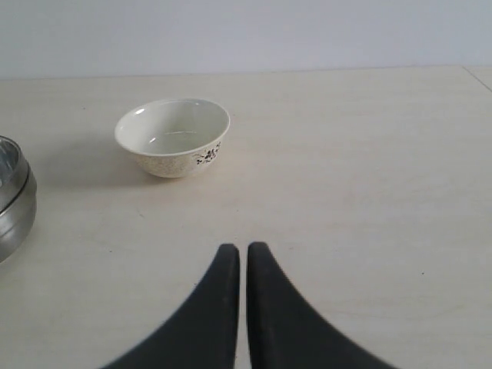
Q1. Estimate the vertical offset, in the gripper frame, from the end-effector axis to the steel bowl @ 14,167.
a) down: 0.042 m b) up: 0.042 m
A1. a

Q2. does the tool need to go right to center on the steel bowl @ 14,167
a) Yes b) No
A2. b

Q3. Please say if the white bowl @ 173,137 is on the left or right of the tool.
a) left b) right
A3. a

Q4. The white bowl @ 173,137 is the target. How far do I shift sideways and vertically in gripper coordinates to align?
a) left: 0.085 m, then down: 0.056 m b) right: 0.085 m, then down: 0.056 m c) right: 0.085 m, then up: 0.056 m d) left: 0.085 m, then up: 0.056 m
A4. a

